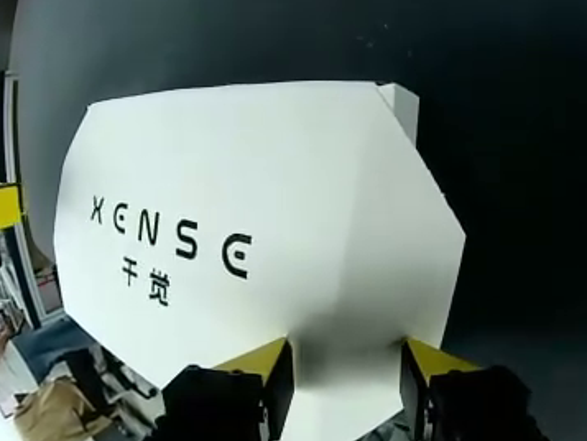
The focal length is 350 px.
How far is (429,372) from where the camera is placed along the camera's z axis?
0.080 meters

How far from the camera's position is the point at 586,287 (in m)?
0.101

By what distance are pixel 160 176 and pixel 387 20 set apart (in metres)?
0.116

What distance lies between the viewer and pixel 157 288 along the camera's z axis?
0.474 feet

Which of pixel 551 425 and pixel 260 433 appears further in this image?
pixel 551 425

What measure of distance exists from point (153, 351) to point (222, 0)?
19.2 cm

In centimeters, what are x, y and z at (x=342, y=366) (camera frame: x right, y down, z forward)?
(1.5, 4.7, 10.4)

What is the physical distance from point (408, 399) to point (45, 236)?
1.900ft

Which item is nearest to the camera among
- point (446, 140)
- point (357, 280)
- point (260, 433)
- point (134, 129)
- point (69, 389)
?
point (260, 433)

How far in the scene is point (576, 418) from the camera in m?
0.109

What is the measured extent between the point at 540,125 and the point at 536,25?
0.040m

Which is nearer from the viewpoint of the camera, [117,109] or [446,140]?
[446,140]

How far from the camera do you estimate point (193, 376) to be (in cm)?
8.0

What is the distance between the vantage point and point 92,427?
206.2 cm

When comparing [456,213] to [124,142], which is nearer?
[456,213]

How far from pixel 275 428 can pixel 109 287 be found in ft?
0.427

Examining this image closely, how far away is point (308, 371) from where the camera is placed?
10.9 centimetres

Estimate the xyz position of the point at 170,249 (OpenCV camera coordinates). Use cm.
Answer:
(-5.2, 1.2, 13.8)

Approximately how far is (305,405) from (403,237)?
0.225ft

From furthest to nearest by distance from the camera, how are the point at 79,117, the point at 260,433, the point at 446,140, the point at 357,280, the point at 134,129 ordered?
the point at 79,117 > the point at 134,129 > the point at 446,140 > the point at 357,280 > the point at 260,433

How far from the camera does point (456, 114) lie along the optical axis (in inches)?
4.67

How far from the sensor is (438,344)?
105mm

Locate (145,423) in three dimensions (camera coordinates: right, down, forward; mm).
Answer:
(-1369, 1780, 2487)
